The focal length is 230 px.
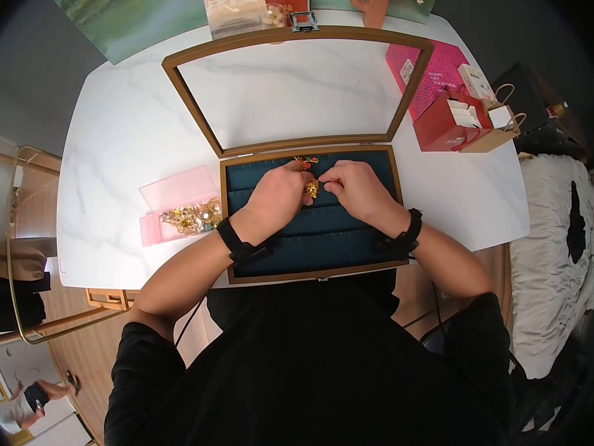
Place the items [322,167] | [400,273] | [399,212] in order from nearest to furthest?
[399,212] < [322,167] < [400,273]

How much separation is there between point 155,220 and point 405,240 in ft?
1.651

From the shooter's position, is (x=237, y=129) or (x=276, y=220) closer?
(x=276, y=220)

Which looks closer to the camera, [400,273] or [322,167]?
[322,167]

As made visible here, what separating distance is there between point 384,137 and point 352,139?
0.225ft

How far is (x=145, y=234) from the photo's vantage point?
0.440 m

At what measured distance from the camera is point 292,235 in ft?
1.384

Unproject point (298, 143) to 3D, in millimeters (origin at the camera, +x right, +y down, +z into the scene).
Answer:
(4, -153, 423)

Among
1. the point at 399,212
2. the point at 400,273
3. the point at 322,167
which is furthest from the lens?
the point at 400,273

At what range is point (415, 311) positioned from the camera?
1036 millimetres

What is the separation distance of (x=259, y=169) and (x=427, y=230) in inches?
12.82

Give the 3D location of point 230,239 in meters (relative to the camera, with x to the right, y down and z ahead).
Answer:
(-0.094, 0.023, 0.316)

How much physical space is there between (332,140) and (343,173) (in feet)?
0.349

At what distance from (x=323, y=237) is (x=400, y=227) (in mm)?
150

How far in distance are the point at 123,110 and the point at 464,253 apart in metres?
0.922

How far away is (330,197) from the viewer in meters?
0.427

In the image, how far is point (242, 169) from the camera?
1.430 feet

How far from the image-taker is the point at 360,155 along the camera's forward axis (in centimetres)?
43.9

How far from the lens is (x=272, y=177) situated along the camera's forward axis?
1.125 feet

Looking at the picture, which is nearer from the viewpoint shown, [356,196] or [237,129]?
[356,196]

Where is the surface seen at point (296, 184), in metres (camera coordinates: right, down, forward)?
(0.000, -0.058, 0.338)

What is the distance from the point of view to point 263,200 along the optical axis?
1.098ft

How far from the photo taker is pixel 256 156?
430mm
